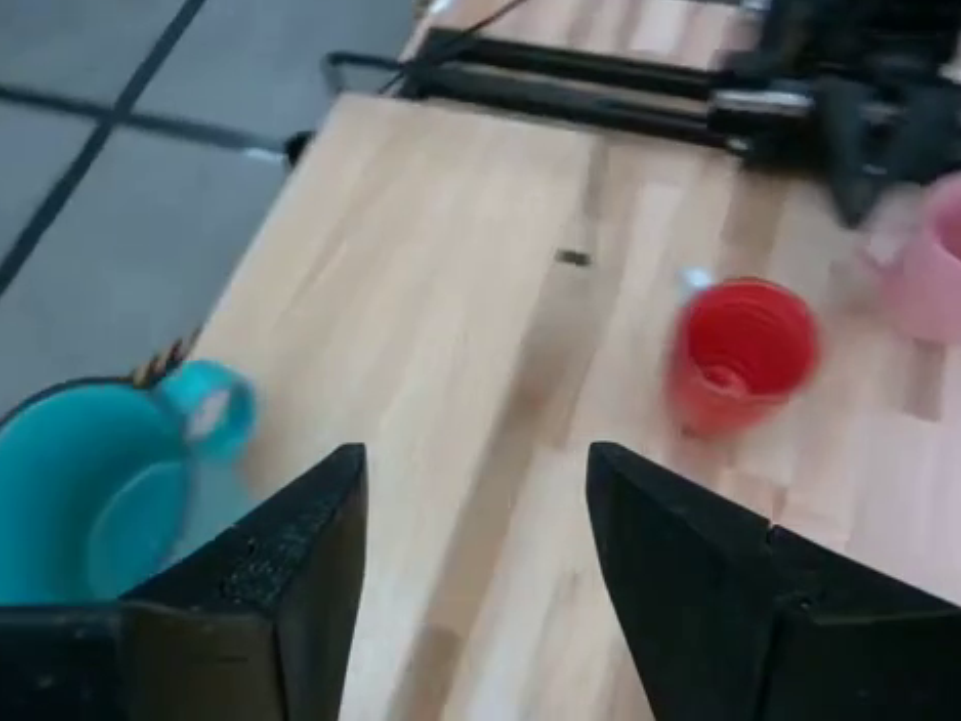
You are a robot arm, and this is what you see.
Along the tool axis, the red mug at (746, 351) sits beyond the tool tip by 323 millimetres.
In the pointing direction, the distance still to close between the jaws and the handle at (199, 382) is 229 millimetres.
To aim the arm at the teal mug at (46, 519), jog it 192 millimetres left and 128 millimetres down.
The remaining forward travel before the fingers are even with the teal mug at (46, 519) is 178 millimetres.
